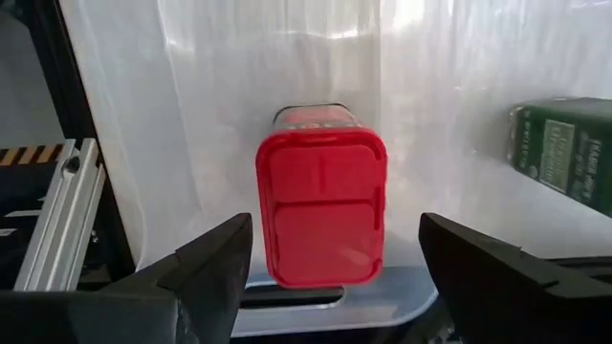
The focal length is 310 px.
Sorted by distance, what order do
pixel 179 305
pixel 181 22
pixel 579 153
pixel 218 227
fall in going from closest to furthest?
pixel 179 305 < pixel 218 227 < pixel 579 153 < pixel 181 22

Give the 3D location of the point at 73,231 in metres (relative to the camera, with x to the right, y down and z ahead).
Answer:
(-0.132, 0.033, 0.174)

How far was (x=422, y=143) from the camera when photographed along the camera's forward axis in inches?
7.57

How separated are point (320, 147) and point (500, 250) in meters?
0.059

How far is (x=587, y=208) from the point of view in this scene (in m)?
0.207

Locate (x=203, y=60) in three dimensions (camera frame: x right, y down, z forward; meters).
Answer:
(-0.059, -0.065, 0.177)

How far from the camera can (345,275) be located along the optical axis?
0.124 m

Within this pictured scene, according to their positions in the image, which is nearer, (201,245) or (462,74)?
(201,245)

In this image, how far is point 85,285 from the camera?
21.0 cm

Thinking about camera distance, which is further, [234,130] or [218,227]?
[234,130]

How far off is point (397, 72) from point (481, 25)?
52 mm

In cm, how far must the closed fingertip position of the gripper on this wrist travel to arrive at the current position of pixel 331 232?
0.9

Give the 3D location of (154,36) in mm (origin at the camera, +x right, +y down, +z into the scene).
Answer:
(-85, -77, 173)

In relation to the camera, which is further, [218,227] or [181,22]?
[181,22]

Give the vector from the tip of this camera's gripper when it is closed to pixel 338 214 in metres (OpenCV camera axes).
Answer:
(0.001, -0.004, 0.006)

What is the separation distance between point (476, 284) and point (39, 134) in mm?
241

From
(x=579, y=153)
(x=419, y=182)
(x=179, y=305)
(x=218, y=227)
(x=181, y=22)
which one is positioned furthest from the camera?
(x=419, y=182)

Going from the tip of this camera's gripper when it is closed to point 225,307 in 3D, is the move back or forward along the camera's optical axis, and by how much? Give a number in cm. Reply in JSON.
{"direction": "back", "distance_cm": 2.6}

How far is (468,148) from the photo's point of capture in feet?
0.634

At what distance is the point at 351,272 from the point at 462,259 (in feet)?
0.164

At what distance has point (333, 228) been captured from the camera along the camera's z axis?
0.117 m

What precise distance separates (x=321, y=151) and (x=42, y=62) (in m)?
0.180

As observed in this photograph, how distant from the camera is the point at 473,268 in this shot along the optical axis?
0.078 metres

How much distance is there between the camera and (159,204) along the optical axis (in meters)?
0.204

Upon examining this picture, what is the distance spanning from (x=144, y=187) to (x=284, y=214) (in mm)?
130

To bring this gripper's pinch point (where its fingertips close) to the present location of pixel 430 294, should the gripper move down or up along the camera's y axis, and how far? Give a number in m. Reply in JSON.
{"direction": "down", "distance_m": 0.066}

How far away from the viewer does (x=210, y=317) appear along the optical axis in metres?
0.075
